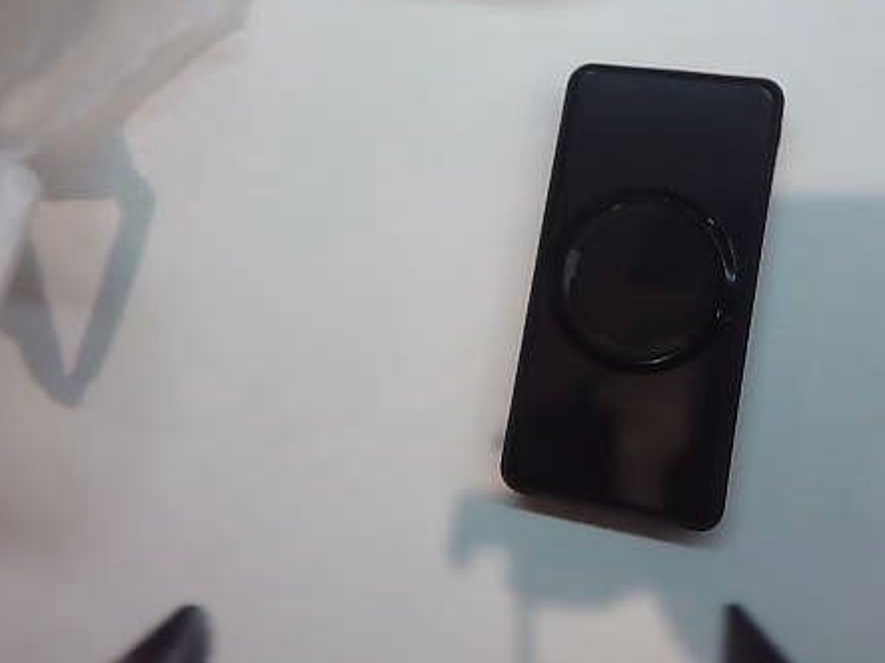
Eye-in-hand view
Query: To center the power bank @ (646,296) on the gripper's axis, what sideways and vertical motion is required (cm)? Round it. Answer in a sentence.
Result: Go 4 cm right and 7 cm down.
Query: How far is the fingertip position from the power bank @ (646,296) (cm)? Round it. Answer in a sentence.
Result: It measures 19 cm.
